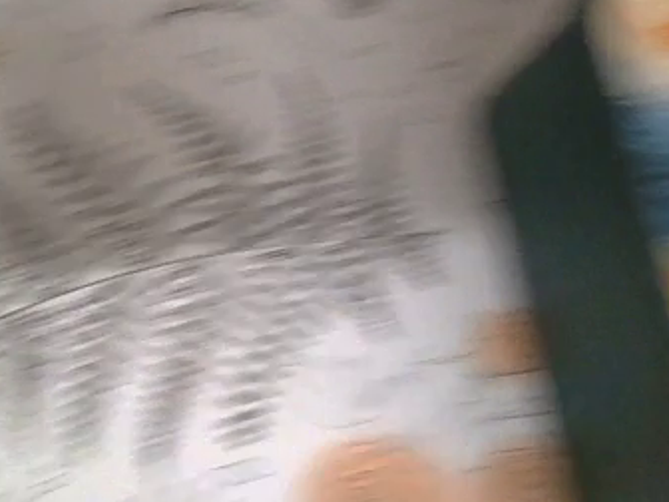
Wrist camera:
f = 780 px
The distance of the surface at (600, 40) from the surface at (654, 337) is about 60 mm.
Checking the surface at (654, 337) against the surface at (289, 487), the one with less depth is the surface at (654, 337).
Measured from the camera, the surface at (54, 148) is 203 mm away.
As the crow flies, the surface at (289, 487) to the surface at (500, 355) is 66 mm.
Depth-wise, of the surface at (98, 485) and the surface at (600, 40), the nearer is the surface at (600, 40).
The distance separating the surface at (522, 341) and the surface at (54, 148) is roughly 136 mm.
